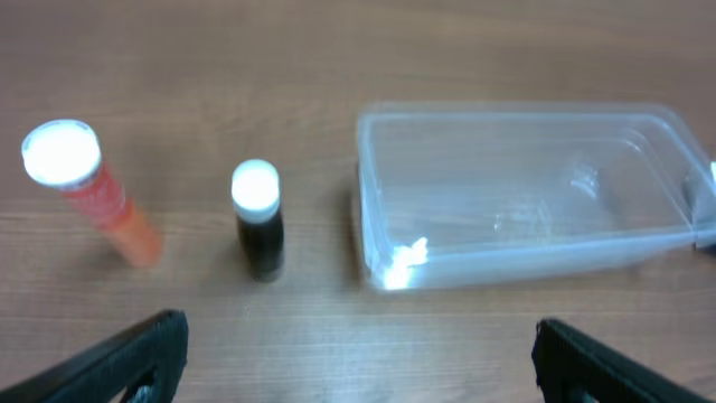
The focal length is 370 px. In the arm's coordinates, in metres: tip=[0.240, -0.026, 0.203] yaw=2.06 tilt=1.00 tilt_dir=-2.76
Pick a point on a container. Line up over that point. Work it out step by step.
Container: pixel (518, 190)
Spot straight below the gripper: (310, 386)
Error right in the picture ≈ 0.215 m
Error up in the picture ≈ 0.198 m
Picture right, in the arm's axes = (cos(yaw), sin(yaw)) = (cos(2.06), sin(2.06)) = (-0.470, 0.883)
Picture up, in the arm's axes = (-sin(yaw), cos(yaw)) = (-0.883, -0.470)
Move = error right * picture right + error up * picture up = 0.215 * (-0.470, 0.883) + 0.198 * (-0.883, -0.470) = (-0.276, 0.097) m
New position = tip + move = (0.240, -0.026) + (-0.276, 0.097) = (-0.036, 0.071) m
Length of the move = sqrt((-0.276)^2 + 0.097^2) = 0.293 m
Lined up before moving (within 0.02 m)? 0.293 >= 0.02, so no
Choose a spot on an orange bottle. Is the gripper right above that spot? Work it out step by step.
Orange bottle: pixel (65, 167)
Spot straight below the gripper: (310, 386)
Error right in the picture ≈ -0.141 m
Error up in the picture ≈ 0.090 m
Picture right, in the arm's axes = (cos(yaw), sin(yaw)) = (cos(2.06), sin(2.06)) = (-0.470, 0.883)
Picture up, in the arm's axes = (-sin(yaw), cos(yaw)) = (-0.883, -0.470)
Move = error right * picture right + error up * picture up = -0.141 * (-0.470, 0.883) + 0.090 * (-0.883, -0.470) = (-0.013, -0.167) m
New position = tip + move = (0.240, -0.026) + (-0.013, -0.167) = (0.227, -0.193) m
Length of the move = sqrt((-0.013)^2 + (-0.167)^2) = 0.168 m
Lined up (within 0.02 m)? 0.168 >= 0.02, so no
